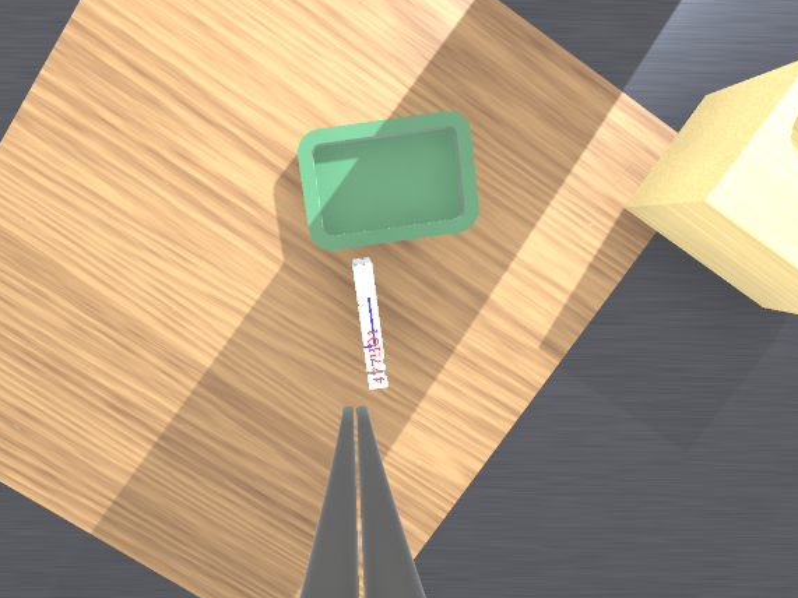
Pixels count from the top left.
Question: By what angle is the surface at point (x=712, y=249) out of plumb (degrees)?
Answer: 0

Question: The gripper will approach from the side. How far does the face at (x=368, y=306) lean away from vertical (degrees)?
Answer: 89

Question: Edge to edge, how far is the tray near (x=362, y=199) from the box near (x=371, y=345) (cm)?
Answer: 0.7

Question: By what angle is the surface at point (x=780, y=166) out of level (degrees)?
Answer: 0

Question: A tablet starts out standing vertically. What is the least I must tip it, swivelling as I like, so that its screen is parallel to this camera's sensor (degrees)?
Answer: 79

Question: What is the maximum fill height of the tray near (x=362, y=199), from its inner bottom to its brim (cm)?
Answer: 0.8

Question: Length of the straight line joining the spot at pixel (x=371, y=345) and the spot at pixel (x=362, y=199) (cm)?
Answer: 7.9

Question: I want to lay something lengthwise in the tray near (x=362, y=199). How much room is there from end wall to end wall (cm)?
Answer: 7.4

